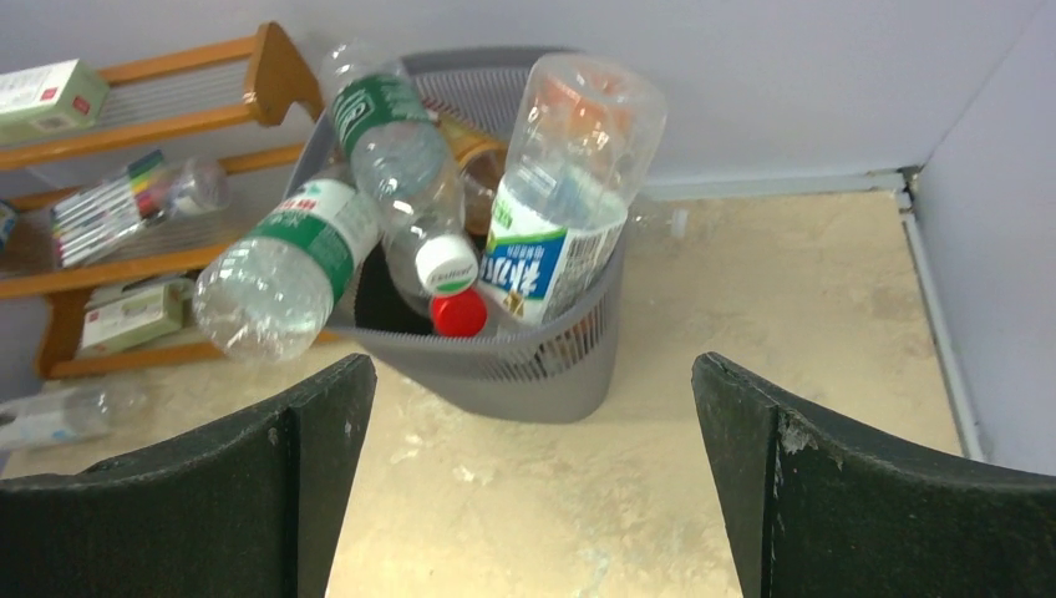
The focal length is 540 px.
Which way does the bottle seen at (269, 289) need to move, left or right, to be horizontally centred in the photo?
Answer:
right
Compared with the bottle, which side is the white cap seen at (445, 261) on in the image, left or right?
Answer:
right
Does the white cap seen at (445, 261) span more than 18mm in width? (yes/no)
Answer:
yes
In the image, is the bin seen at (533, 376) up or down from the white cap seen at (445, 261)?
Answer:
down
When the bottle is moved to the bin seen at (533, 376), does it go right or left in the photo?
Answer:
right
